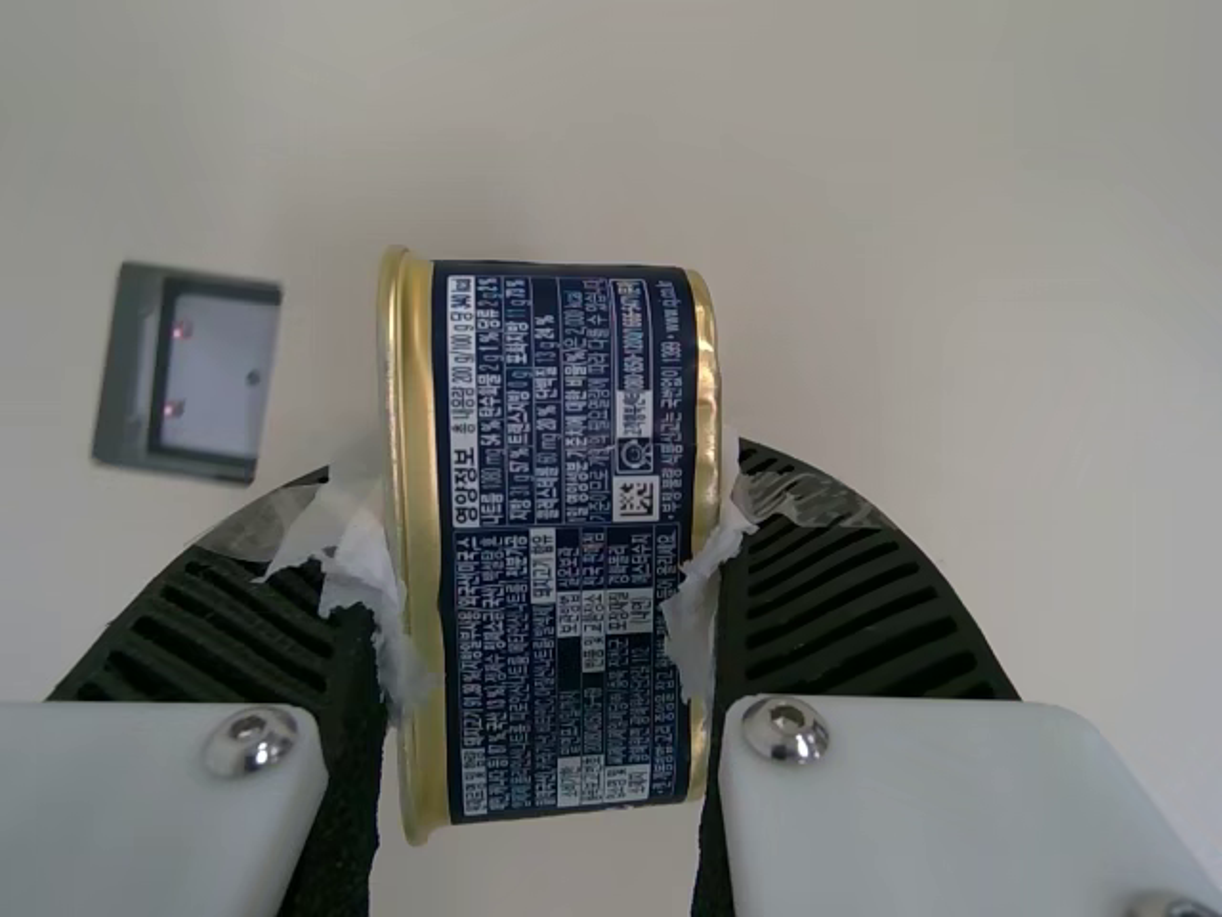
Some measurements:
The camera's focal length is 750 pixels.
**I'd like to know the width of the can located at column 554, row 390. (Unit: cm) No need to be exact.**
4

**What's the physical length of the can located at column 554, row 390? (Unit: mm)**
80

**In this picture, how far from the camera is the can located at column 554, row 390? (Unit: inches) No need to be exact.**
4

